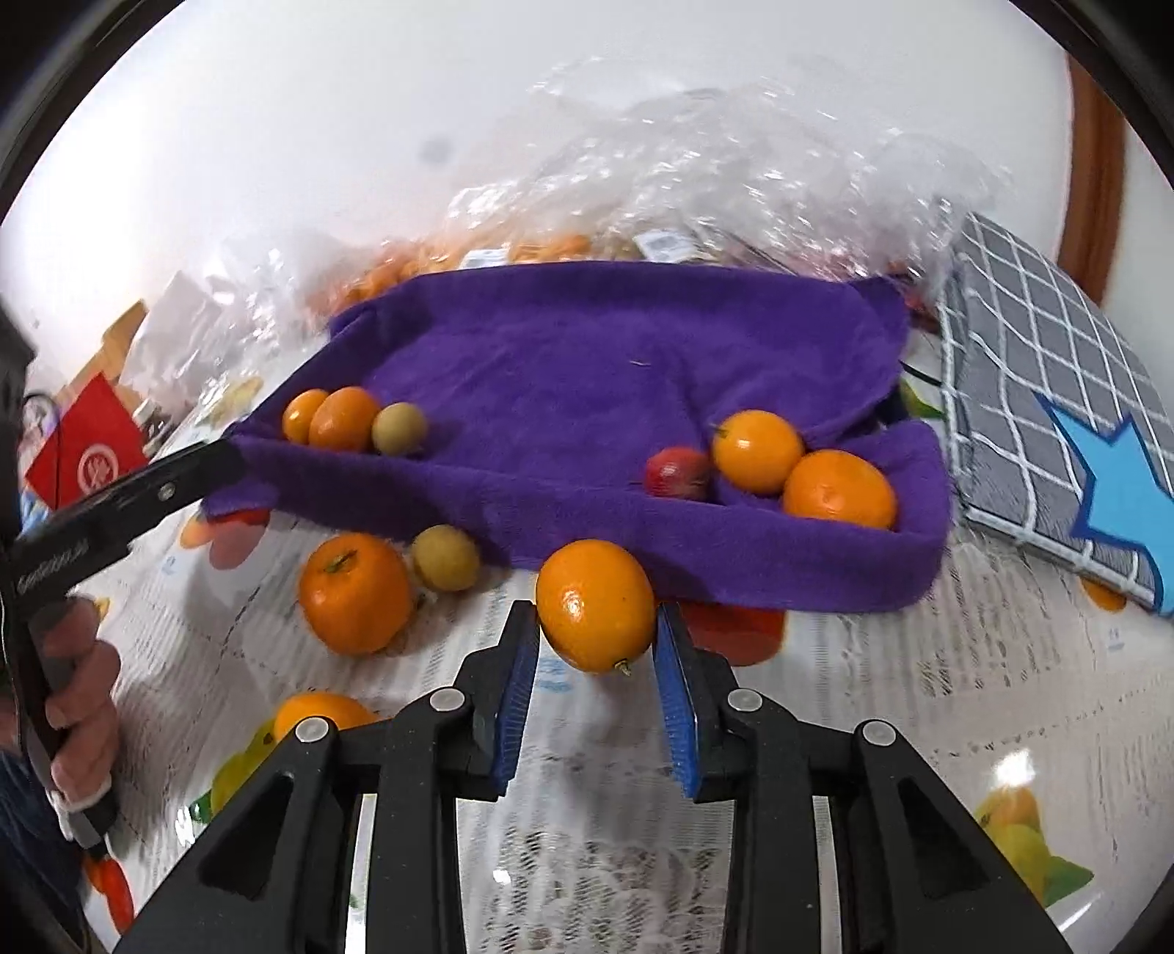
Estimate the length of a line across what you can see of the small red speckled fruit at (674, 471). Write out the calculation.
Physical size ≈ 2.3 cm
Edge pixels: (645, 468), (709, 475)
Size in pixels = √((709 − 645)² + (475 − 468)²) = 64 px
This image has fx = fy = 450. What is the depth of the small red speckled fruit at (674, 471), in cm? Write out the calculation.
Depth = focal length × physical size ÷ size in pixels = 450 × 2.3 ÷ 64 = 16.2 cm
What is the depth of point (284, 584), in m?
0.169
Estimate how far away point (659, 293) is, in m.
0.270
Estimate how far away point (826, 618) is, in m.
0.134
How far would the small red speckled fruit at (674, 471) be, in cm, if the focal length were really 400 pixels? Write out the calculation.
Depth = focal length × physical size ÷ size in pixels = 400 × 2.3 ÷ 64 = 14.4 cm
